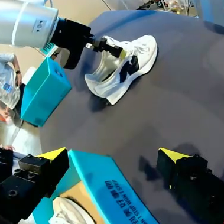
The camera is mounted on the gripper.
Query: how far away is the wall at x=102, y=186 from the camera in this shot
(Unit: centimeters) Roughly is fine. Reply in plain English.
Result: 21 cm.
Query: Estimate the camera's range to the surface at x=150, y=170. (Unit: centimeters) Roughly is fine. Reply in plain English.
Result: The camera is 27 cm from the surface at x=150, y=170.
Query: Identify the one closer to the camera: the surface at x=25, y=72 or the surface at x=109, y=139. Reply in plain English.
Result: The closer one is the surface at x=109, y=139.
Query: Going by depth from the camera, is the surface at x=97, y=20 the nearer one relative to the surface at x=124, y=106?
Result: No
